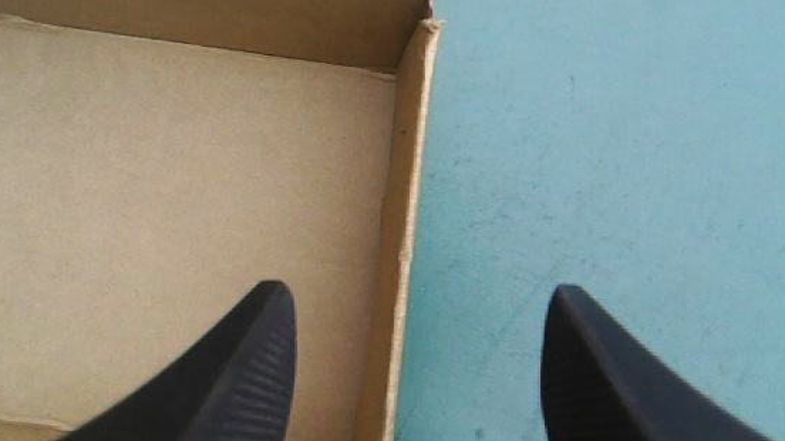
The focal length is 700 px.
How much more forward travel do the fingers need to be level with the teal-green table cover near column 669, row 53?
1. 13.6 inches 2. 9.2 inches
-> 2
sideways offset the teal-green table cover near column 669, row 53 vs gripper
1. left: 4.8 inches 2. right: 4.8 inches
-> 2
